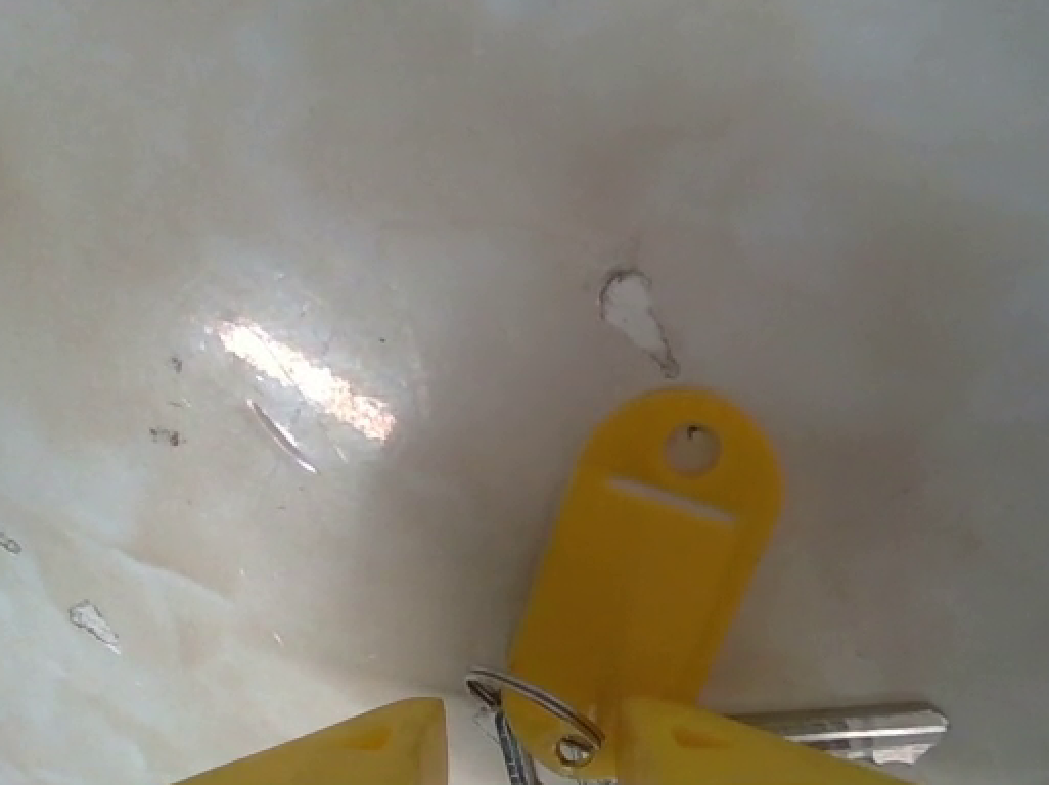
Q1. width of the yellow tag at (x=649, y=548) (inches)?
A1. 0.9 inches, roughly.

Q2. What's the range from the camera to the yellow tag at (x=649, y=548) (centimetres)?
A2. Looks like 8.8 centimetres.

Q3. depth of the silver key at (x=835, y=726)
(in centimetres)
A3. Looks like 9.5 centimetres.

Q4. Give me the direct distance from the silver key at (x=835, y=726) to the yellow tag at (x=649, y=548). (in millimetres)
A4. roughly 33 millimetres

